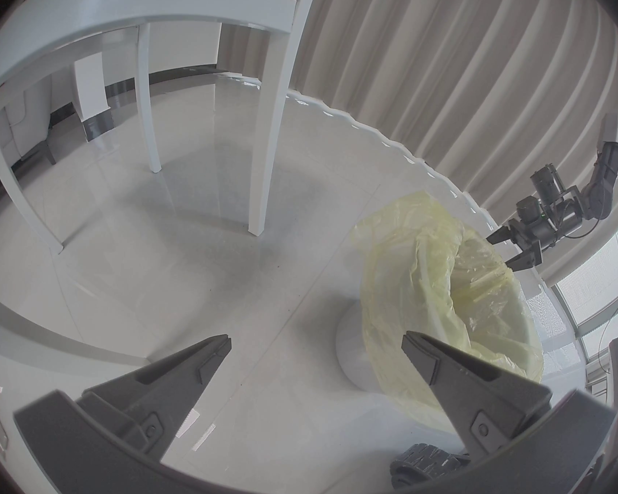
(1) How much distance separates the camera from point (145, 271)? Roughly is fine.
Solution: Its depth is about 0.30 m.
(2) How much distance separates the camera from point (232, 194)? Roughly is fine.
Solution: Its depth is about 0.46 m.
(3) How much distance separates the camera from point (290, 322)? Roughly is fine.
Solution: Its depth is about 0.33 m.
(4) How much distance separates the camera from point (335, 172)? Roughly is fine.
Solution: Its depth is about 0.66 m.
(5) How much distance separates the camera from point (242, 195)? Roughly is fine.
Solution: Its depth is about 0.47 m.
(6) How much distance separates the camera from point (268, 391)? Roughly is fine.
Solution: Its depth is about 0.25 m.
